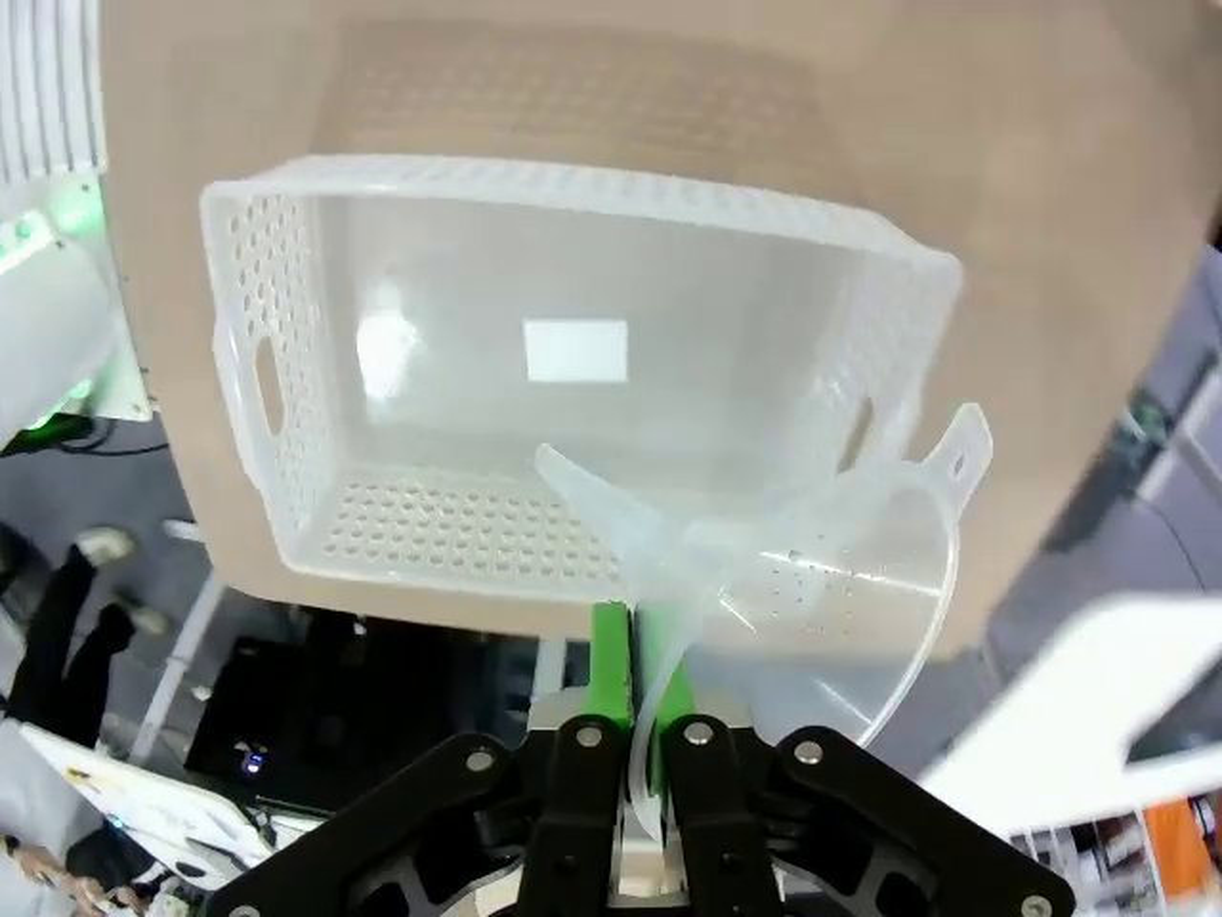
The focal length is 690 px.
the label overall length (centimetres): 5.1
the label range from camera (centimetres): 34.1
